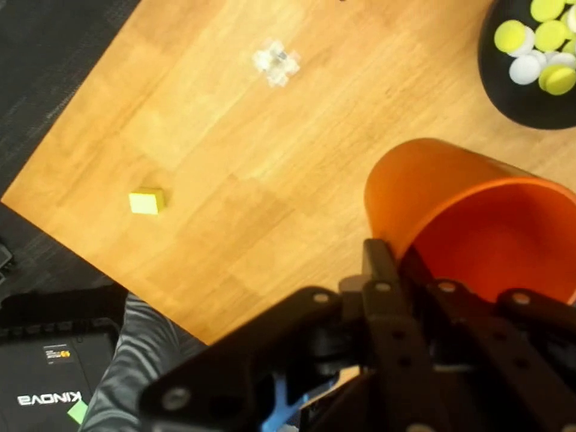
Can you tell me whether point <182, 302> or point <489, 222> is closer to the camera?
Point <489, 222>.
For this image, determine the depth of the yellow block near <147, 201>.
581 millimetres.
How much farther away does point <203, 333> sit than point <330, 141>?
191 millimetres.
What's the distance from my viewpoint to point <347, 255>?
628 millimetres.
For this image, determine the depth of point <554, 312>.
112 millimetres.
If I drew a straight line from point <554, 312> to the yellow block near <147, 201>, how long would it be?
534 millimetres.
